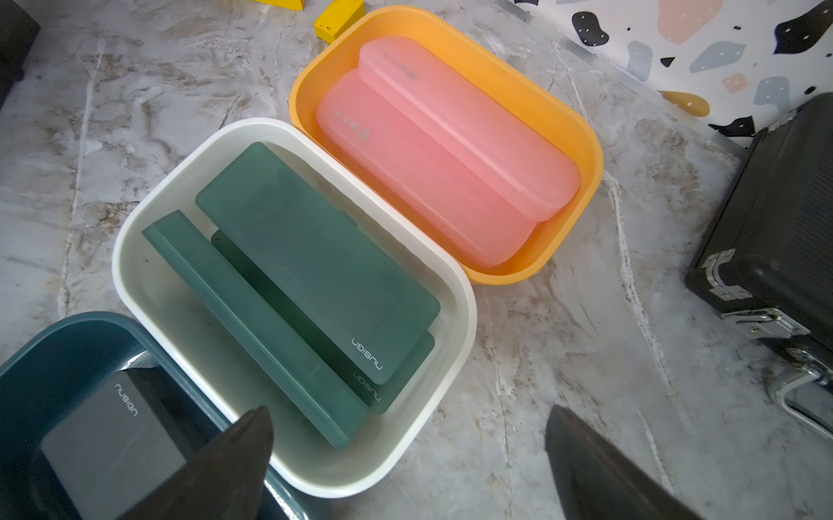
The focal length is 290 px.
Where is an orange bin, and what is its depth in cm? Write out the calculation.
Position in the image: (551, 118)
Endpoints: (341, 35), (566, 234)
Span in the image = √((566 - 341)² + (234 - 35)²) = 300 px
Actual span ≈ 24.4 cm
Depth = focal length × actual span / span in the image = 290 × 24.4 / 300 = 23.6 cm
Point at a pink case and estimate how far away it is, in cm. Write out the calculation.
Position in the image: (527, 170)
Endpoints: (372, 41), (566, 203)
Span in the image = √((566 - 372)² + (203 - 41)²) = 253 px
Actual span ≈ 21.1 cm
Depth = focal length × actual span / span in the image = 290 × 21.1 / 253 = 24.2 cm
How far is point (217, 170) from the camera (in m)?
0.231
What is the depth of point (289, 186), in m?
0.227
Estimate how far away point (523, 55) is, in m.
0.339
